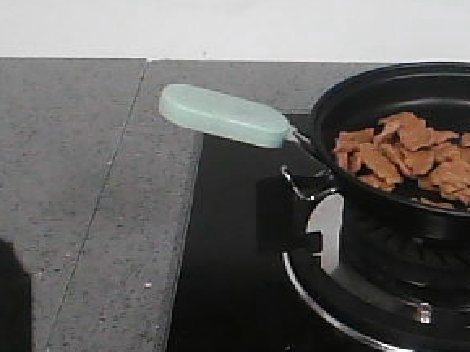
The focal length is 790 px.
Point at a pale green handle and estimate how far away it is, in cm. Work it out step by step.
Pixel: (201, 109)
Opposite edges: (159, 99), (290, 132)
Size in pixels = sqrt((290 - 159)**2 + (132 - 99)**2) = 135 px
True size ~ 6.6 cm
Distance = focal length * true size / size in pixels = 790 * 6.6 / 135 = 38.6 cm
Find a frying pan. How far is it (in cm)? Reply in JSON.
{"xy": [461, 96], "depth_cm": 49.0}
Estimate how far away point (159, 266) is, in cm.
46.1
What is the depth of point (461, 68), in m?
0.49
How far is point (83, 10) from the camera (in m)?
0.68
